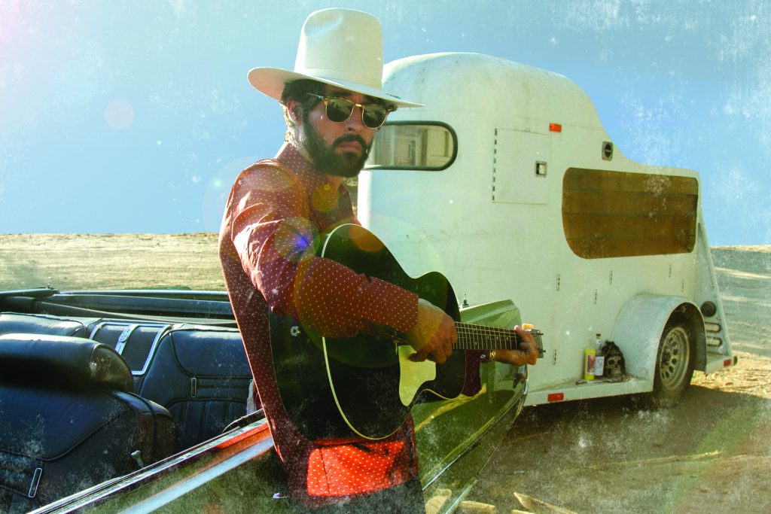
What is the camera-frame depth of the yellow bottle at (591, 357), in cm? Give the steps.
Edges: (595, 334), (594, 379)
Real span across the line of sight: about 35.1 cm
Span in the image = sqrt((595 - 594)^2 + (379 - 334)^2) = 45 px
Focal length: about 700 px
Distance = focal length * real span / span in the image = 700 * 35.1 / 45 = 546.0 cm
